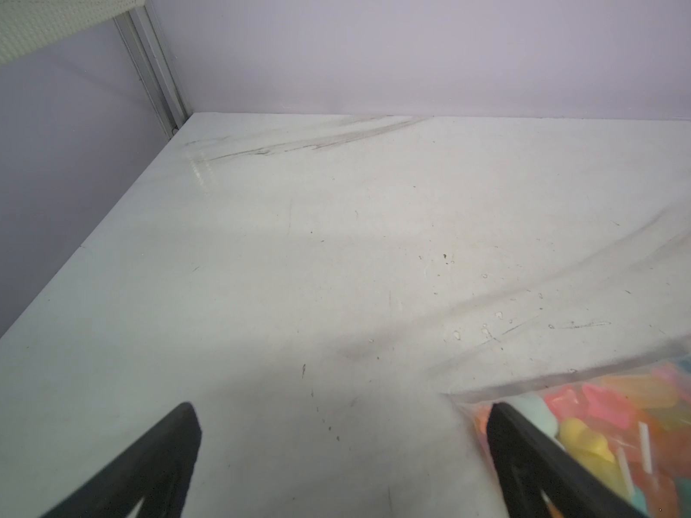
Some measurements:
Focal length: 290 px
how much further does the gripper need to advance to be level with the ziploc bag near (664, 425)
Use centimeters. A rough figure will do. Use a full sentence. The ziploc bag near (664, 425) lies ahead of the gripper tips, along the gripper axis, by 2 centimeters.
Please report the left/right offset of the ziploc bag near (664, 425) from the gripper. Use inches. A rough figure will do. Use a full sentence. Relative to the jaws, the side-to-side position of the ziploc bag near (664, 425) is 6 inches to the right.
